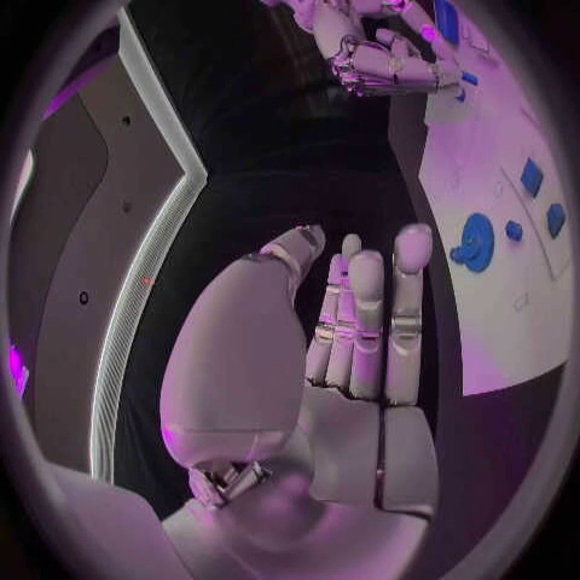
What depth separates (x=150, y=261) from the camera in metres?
1.089

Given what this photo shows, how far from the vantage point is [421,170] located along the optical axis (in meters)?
0.283
